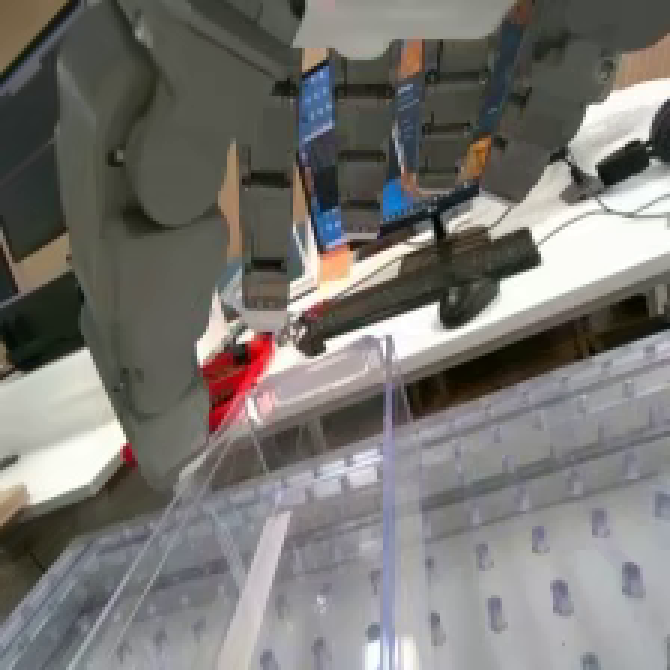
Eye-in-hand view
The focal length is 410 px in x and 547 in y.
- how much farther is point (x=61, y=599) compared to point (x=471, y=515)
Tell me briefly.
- Point (x=61, y=599) is 79 mm farther back.
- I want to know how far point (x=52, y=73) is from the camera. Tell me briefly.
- I'd say 983 mm.
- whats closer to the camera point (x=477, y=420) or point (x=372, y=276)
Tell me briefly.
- Point (x=477, y=420) is nearer.
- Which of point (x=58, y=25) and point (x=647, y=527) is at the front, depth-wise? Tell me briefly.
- Point (x=647, y=527) sits closer.
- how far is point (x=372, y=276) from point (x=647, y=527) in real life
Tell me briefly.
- About 906 mm apart.
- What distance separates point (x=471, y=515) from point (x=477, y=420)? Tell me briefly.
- About 67 mm apart.
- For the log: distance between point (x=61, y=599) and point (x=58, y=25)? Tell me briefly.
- About 1048 mm, straight-line.
